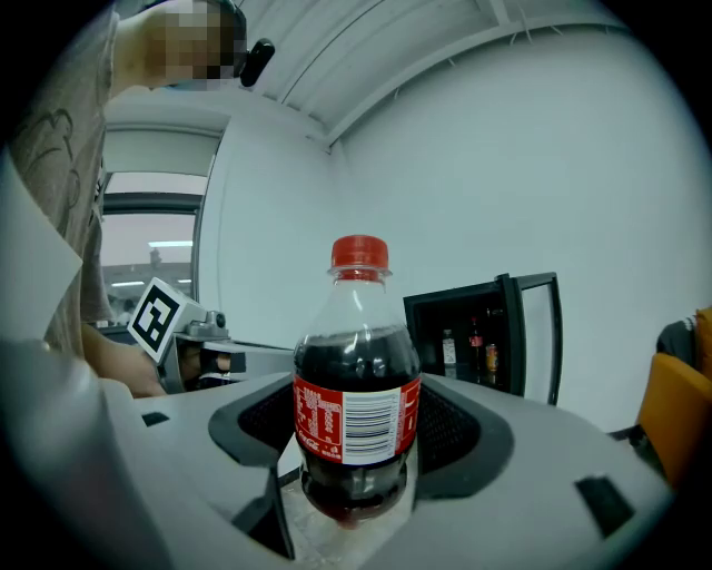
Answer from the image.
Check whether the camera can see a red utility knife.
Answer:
No.
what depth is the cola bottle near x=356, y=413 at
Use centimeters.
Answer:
6.5
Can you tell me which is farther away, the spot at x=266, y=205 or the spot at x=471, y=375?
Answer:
spot at x=266, y=205
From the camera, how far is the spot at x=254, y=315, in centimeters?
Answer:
77.4
